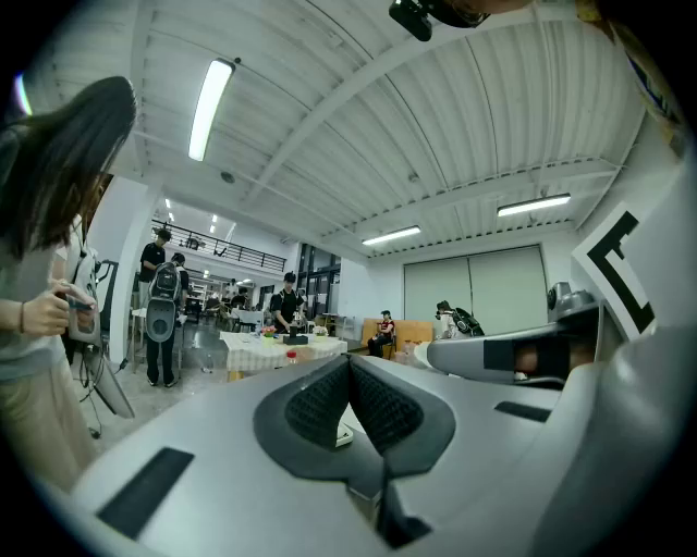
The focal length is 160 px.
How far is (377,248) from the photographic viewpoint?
4726 mm

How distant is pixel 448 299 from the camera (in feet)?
12.811

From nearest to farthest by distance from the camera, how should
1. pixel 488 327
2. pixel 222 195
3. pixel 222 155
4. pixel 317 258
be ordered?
1. pixel 222 155
2. pixel 222 195
3. pixel 488 327
4. pixel 317 258

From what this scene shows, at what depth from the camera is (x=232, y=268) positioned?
4572 mm

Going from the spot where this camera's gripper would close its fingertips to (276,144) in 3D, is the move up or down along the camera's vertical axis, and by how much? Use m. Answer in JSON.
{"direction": "up", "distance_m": 1.622}

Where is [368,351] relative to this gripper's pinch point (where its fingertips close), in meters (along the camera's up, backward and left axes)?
(-1.953, -3.984, -0.590)

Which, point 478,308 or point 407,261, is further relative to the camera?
point 407,261

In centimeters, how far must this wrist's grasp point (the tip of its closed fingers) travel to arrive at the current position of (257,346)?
175.2

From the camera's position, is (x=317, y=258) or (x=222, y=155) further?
(x=317, y=258)

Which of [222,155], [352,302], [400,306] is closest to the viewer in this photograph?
[222,155]

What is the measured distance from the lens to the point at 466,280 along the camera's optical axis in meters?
3.713

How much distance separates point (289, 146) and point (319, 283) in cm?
519.0

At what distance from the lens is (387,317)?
4204 millimetres

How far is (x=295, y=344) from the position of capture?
1.727 metres

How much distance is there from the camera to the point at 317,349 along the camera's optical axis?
1817mm

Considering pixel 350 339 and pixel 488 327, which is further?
pixel 350 339

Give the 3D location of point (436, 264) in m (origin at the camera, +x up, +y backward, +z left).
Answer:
(0.304, -4.279, -2.520)

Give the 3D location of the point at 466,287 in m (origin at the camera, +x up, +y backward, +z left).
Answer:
(-0.307, -3.674, -3.082)

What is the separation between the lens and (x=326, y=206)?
9.369 feet

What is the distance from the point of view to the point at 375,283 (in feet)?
16.904

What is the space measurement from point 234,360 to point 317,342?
1024 mm

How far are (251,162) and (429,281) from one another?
4.702 m

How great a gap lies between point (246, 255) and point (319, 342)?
4185 millimetres

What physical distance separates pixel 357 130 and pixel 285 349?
2.437m

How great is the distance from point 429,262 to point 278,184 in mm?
4165

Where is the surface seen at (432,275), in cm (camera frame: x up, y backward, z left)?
(0.0, -427.3, -241.0)

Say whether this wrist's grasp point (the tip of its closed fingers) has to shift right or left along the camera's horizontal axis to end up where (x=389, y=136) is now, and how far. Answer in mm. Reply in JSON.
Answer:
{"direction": "right", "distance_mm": 465}
